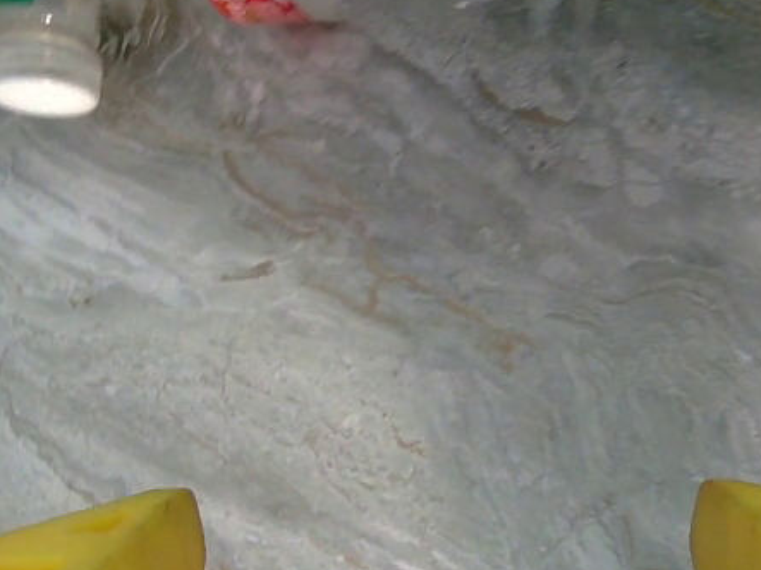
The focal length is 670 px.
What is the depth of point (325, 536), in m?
0.242
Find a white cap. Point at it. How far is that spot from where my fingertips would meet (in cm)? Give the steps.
Where the fingertips would meet: at (447, 517), depth ≈ 9.3 cm
White cap: at (38, 72), depth ≈ 24.4 cm
Ahead = object depth - fingertip depth = 24.4 - 9.3 = 15.1 cm
Right of the fingertips ≈ -14.9 cm
Down from the fingertips ≈ -10.5 cm
Distance = sqrt(ahead^2 + right^2 + down^2) = sqrt(15.1^2 + (-14.9)^2 + (-10.5)^2) = 23.7 cm
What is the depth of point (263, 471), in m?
0.252
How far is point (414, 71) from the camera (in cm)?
24.8
